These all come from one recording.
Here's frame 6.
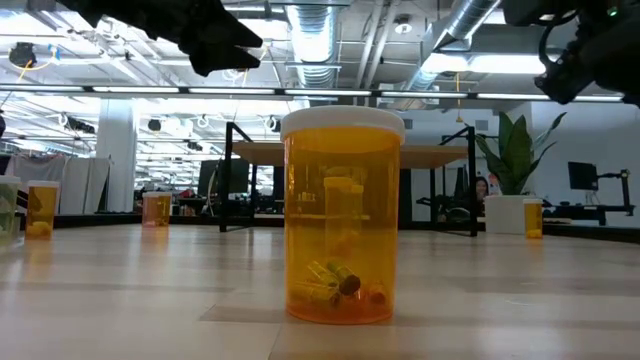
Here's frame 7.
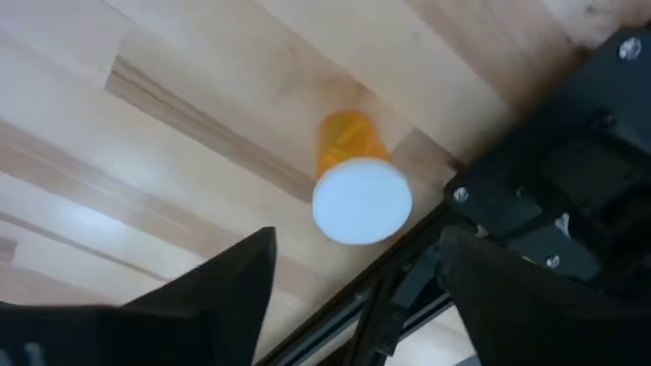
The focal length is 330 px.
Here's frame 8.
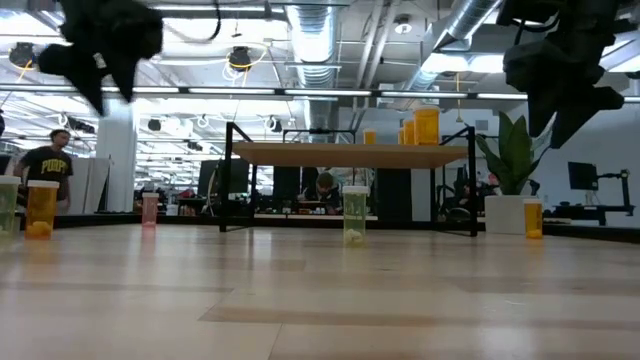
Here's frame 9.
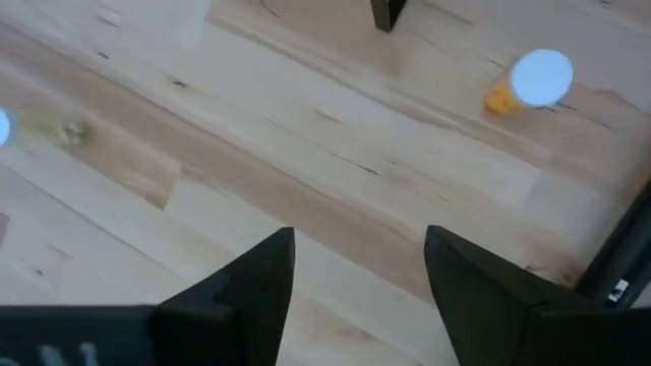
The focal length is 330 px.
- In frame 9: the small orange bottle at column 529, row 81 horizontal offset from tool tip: right by 0.085 m
